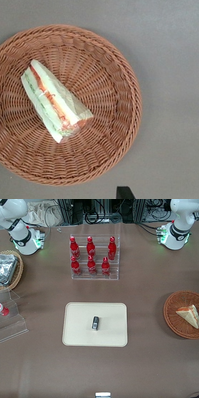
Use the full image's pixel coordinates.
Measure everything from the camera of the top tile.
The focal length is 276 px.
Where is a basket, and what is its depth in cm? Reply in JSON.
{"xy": [7, 141], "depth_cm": 52.1}
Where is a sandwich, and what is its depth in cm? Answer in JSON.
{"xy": [56, 102], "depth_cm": 43.0}
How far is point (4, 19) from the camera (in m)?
0.503
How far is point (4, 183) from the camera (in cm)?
57.0
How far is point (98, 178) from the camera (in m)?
0.568
